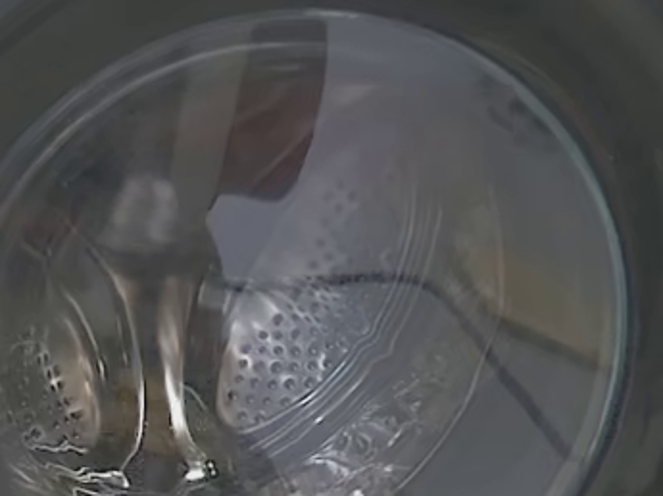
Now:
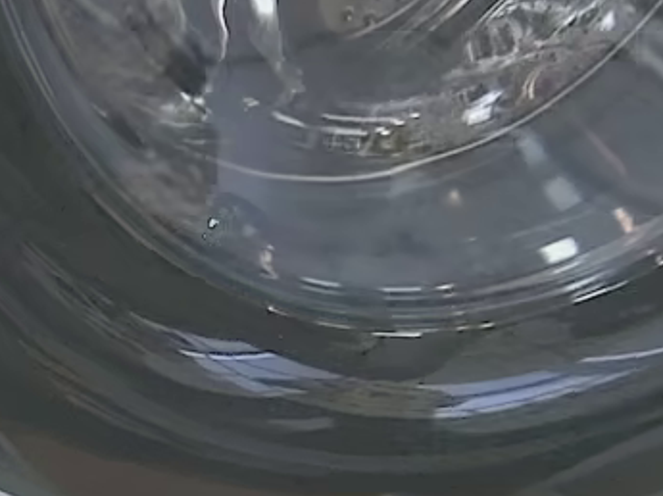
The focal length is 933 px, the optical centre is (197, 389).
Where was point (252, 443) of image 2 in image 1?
out of view
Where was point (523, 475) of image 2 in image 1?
out of view
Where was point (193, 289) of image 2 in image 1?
out of view
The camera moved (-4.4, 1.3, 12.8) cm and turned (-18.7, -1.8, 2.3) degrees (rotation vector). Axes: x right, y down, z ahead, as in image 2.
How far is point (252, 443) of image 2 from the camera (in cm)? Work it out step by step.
In image 1: out of view, so can't triangulate
Depth by eye ≈ 33.1 cm
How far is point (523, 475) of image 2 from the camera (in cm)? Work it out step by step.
In image 1: out of view, so can't triangulate
Depth by eye ≈ 34.4 cm
